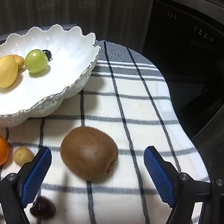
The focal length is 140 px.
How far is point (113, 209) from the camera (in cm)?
12.6
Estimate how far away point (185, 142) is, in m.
0.183
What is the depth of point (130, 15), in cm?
62.3
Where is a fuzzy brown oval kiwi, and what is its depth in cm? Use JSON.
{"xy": [89, 153], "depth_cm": 12.5}
